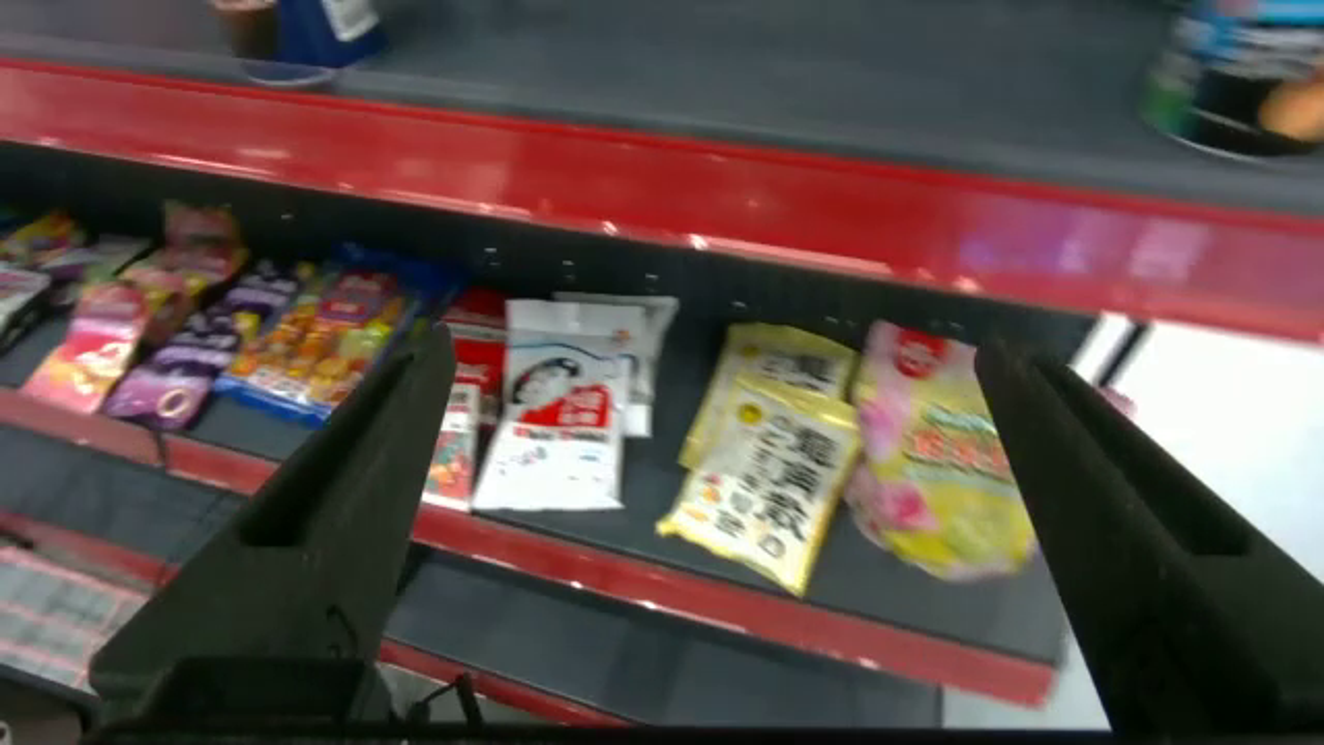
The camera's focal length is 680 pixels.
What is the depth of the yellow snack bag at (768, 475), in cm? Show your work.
Physical size ≈ 11.7 cm
Edge pixels: (711, 450), (834, 504)
Size in the image = sqrt((834 - 711)^2 + (504 - 450)^2) = 134 px
Distance = focal length * physical size / size in the image = 680 * 11.7 / 134 = 59.4 cm
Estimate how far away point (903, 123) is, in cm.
24.4
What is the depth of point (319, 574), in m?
0.077
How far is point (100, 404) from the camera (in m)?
0.734
